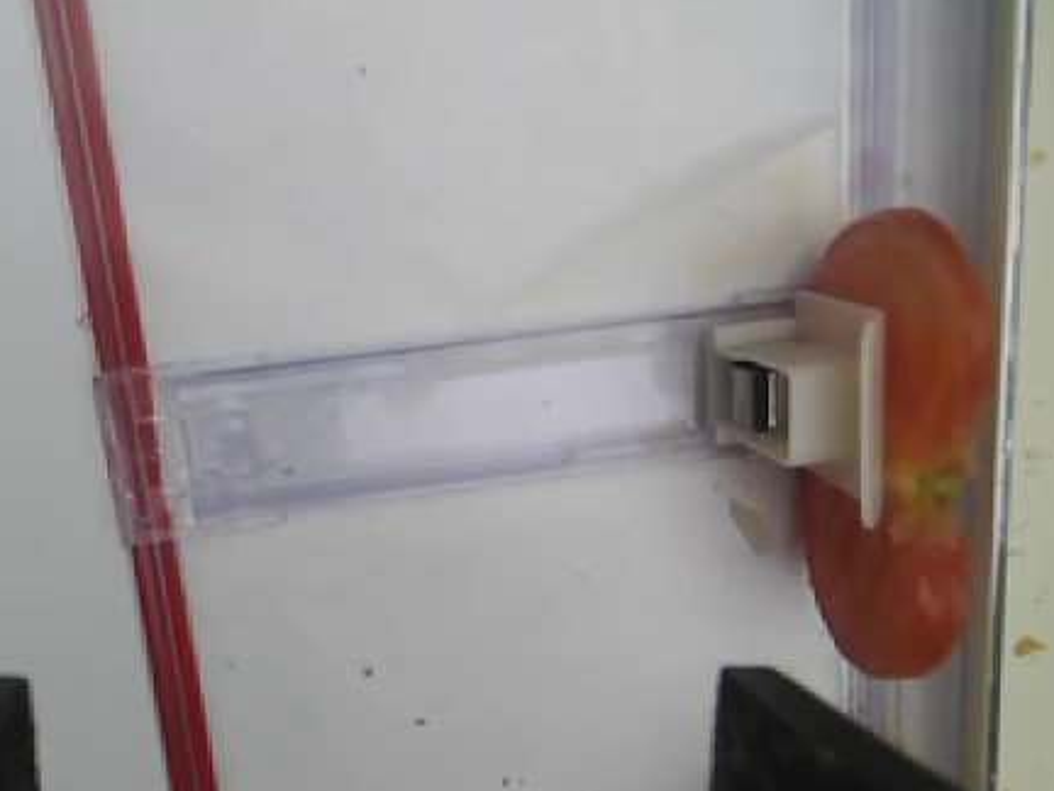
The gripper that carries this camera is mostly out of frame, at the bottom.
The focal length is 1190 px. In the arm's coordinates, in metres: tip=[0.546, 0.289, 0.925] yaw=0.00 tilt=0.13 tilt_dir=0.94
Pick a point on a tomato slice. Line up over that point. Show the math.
Tomato slice: at (894, 584)
Going straight down, the gripper lands at: (315, 424)
Gap right in the picture ≈ 0.110 m
Gap up in the picture ≈ -0.023 m
Picture right, in the arm's axes = (cos(yaw), sin(yaw)) = (cos(0.00), sin(0.00)) = (1.000, 0.000)
Picture up, in the arm's axes = (-sin(yaw), cos(yaw)) = (0.000, 1.000)
Move = gap right × picture right + gap up × picture up = 0.110 × (1.000, 0.000) + (-0.023) × (0.000, 1.000) = (0.110, -0.023) m
Target = tip + move = (0.546, 0.289) + (0.110, -0.023) = (0.656, 0.266) m
Distance to move = √(0.110² + (-0.023)²) = 0.112 m
Lined up before the move (within 0.02 m)? 0.112 ≥ 0.02, so no
